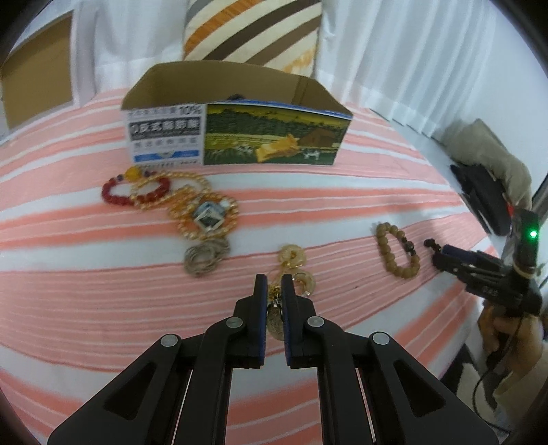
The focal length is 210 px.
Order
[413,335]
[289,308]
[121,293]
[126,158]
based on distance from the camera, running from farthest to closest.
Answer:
[126,158]
[413,335]
[121,293]
[289,308]

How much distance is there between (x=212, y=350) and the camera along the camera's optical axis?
0.058 m

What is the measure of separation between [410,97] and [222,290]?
1037mm

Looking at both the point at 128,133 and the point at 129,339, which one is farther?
the point at 128,133

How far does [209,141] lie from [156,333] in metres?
0.186

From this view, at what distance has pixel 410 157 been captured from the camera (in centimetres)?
45.6

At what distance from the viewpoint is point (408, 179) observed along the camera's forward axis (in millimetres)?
357

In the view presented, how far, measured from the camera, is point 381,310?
16.2cm

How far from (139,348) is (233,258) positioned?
0.331 feet

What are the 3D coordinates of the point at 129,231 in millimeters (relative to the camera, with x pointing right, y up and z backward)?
(-125, -4, -155)

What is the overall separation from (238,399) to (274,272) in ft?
0.333

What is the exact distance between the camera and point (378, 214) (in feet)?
0.827

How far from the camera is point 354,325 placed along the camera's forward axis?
15.0cm

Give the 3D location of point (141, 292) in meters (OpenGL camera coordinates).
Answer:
(-0.095, -0.048, -0.128)

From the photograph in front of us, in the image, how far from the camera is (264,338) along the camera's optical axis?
0.069 meters

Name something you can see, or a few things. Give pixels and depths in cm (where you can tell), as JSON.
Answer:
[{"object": "open cardboard box", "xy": [236, 120], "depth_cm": 19.4}, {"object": "gold necklace", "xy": [293, 257]}, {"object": "brown wooden bead bracelet", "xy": [397, 253]}]

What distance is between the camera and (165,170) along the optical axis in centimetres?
20.7

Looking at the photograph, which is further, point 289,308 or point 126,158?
point 126,158
